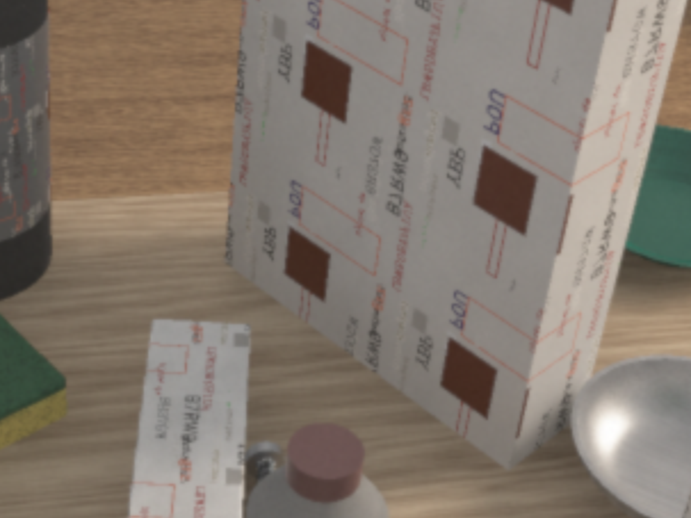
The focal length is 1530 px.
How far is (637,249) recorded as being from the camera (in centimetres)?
87.4

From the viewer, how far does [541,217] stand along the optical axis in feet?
2.21

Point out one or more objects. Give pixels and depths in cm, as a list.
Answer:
- box [445,99]: 68.7 cm

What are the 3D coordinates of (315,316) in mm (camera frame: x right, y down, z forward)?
(-16, 30, 824)

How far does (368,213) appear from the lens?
0.76 meters

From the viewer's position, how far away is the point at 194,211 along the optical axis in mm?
902

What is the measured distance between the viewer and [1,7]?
71.7cm

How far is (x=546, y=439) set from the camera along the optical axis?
30.55 inches

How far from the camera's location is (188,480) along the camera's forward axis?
68.3 cm

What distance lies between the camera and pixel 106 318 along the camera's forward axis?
820 millimetres
